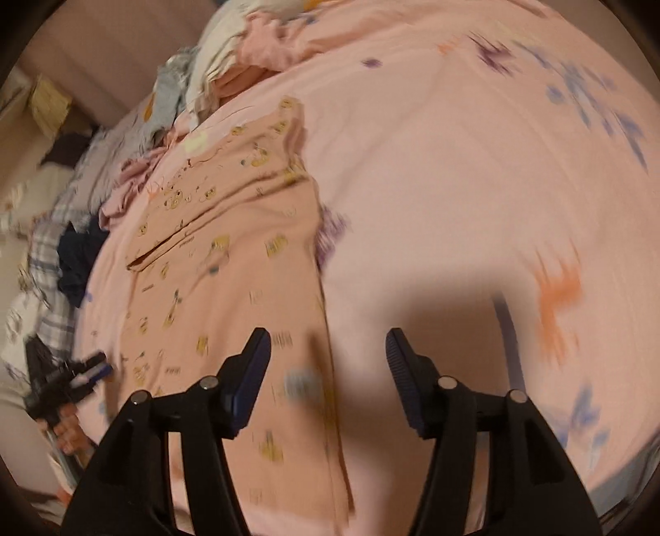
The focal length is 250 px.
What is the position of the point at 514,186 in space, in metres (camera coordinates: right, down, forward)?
(0.136, -0.060, 0.143)

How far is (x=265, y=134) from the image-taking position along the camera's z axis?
0.290 m

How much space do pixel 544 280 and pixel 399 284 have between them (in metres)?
0.097

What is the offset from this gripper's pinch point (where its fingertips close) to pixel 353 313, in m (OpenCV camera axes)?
(0.014, -0.007, 0.032)

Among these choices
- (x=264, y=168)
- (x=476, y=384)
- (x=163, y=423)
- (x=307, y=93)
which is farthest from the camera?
(x=307, y=93)

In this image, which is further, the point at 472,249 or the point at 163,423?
the point at 472,249

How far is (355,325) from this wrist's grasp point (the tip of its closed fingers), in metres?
0.033

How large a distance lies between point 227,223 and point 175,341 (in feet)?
0.452

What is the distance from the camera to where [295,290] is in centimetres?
18.3

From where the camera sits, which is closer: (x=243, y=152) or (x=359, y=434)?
(x=359, y=434)

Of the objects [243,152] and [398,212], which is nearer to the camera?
[398,212]

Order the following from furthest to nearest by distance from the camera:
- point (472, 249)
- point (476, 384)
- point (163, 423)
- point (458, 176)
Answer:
1. point (458, 176)
2. point (472, 249)
3. point (476, 384)
4. point (163, 423)

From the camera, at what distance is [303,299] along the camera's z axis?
0.582ft

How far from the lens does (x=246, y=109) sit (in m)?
0.354

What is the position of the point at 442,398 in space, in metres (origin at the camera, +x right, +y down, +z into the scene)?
(0.037, 0.042, 0.069)

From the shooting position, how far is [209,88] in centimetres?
34.7

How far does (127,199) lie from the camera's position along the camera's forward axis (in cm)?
45.3

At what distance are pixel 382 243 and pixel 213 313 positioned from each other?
0.156m

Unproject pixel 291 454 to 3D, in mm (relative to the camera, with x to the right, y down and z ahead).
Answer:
(-26, 126, 138)

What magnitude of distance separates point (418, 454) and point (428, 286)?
10.5 cm

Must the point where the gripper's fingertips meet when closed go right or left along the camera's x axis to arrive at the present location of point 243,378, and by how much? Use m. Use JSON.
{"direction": "left", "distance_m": 0.032}

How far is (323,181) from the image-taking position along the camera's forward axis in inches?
8.53

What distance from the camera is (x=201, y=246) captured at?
25.7 centimetres

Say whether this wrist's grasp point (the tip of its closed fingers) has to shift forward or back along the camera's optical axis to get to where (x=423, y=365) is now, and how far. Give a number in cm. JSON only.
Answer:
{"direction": "back", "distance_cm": 4.4}

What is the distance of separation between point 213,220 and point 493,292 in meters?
0.280

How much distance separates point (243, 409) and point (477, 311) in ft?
0.431

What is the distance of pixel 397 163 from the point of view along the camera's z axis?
7.53 inches
